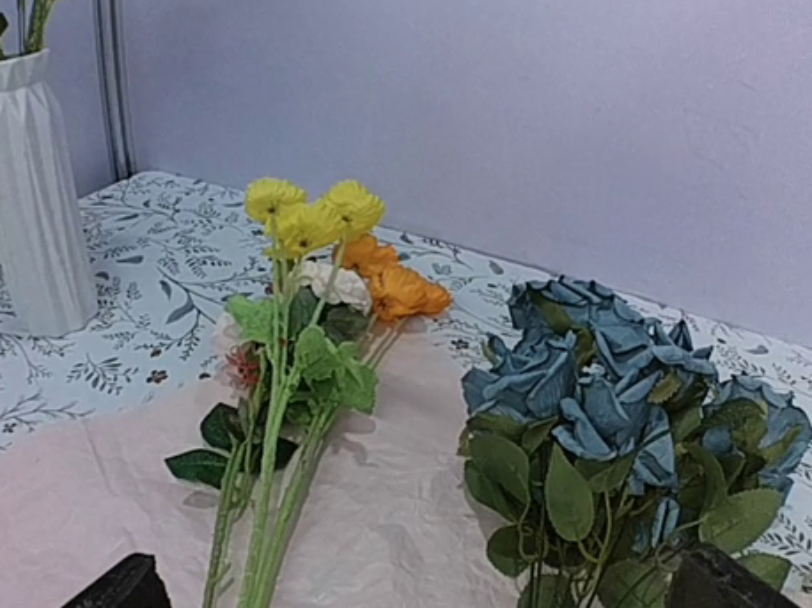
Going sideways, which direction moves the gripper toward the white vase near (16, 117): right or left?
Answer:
left
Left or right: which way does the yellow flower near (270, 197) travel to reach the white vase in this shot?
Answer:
left
